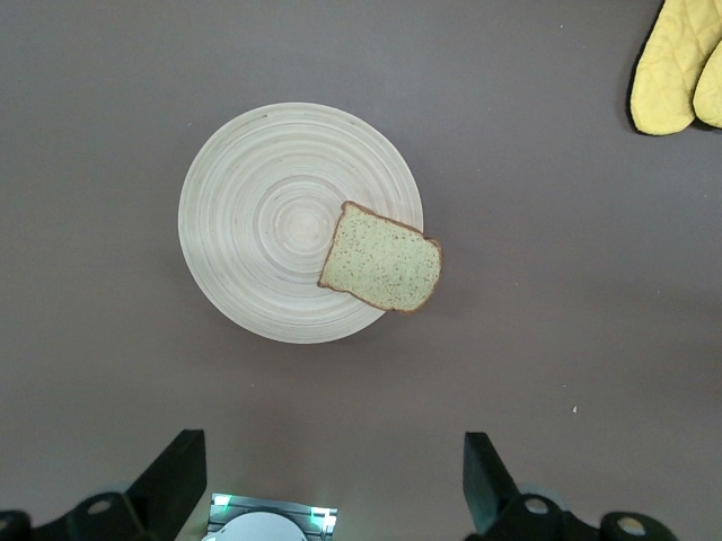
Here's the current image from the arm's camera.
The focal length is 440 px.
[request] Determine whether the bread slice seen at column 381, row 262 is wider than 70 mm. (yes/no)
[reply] Yes.
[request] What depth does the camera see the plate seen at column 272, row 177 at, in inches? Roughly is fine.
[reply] Around 21 in.
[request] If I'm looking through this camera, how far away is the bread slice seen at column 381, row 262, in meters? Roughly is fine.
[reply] Around 0.54 m.
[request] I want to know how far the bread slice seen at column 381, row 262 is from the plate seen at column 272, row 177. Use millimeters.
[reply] Around 172 mm.
